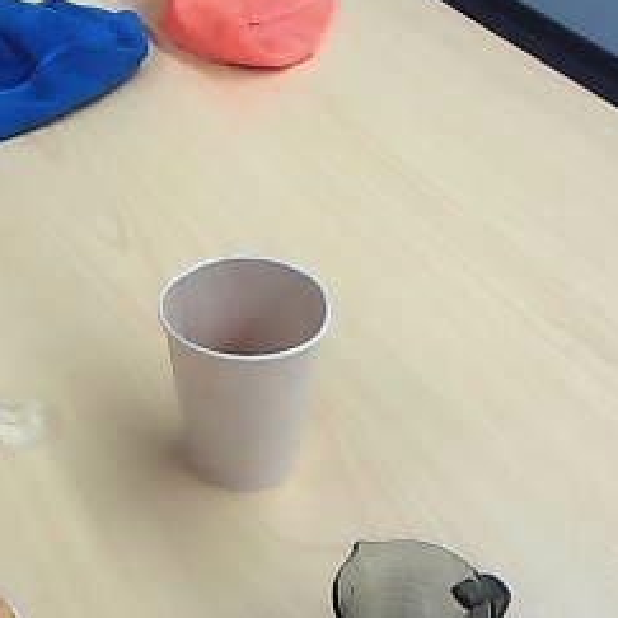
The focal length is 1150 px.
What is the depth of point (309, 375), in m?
0.51
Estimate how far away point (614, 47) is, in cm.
244.3
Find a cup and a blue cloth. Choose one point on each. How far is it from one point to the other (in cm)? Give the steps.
Cup: at (245, 316), depth ≈ 55.0 cm
Blue cloth: at (19, 62), depth ≈ 84.9 cm
Gap across the image ≈ 23.3 cm
Depth gap = 84.9 − 55.0 = 29.9 cm
Total distance = √(gap across the image² + depth gap²) = √(23.3² + 29.9²) = 37.9 cm
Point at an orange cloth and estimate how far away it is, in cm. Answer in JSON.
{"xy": [268, 24], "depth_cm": 89.2}
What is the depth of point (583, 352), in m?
0.62
